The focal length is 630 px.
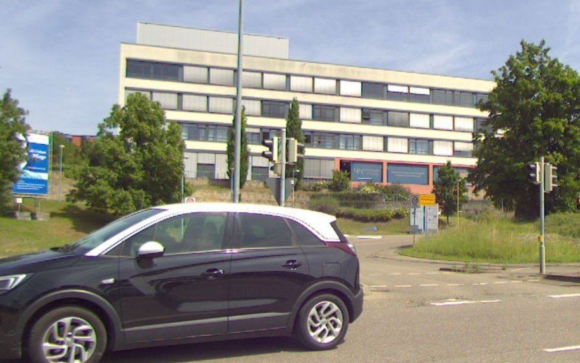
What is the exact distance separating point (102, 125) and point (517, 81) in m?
30.1

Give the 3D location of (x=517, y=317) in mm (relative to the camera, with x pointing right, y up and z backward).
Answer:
(3283, -1886, -8681)

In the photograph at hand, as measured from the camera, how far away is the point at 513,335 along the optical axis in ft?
24.5

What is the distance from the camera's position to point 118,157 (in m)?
48.4

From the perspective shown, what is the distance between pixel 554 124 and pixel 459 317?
3447 centimetres

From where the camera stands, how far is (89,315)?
5.88 m

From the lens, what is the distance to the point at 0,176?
3782 centimetres

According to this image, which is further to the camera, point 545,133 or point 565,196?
point 545,133

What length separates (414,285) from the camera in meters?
13.2

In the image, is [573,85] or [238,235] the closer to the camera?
[238,235]

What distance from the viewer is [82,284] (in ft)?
20.0

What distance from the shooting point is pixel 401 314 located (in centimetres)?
903

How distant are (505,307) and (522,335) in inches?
96.7

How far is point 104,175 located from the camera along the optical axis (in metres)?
45.4

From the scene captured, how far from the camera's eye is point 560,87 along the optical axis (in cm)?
4415

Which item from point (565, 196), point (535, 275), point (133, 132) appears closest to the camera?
point (535, 275)

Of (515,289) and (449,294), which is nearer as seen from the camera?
(449,294)

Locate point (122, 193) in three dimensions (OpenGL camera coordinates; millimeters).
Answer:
(-11478, -873, -45327)

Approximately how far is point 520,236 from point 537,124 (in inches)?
522

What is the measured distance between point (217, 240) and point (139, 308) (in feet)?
3.13

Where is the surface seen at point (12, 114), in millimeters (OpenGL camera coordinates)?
(-14731, 3379, -35944)

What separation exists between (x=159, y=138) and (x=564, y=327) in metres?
43.4

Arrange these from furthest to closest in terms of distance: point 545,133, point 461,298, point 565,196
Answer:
point 545,133 → point 565,196 → point 461,298
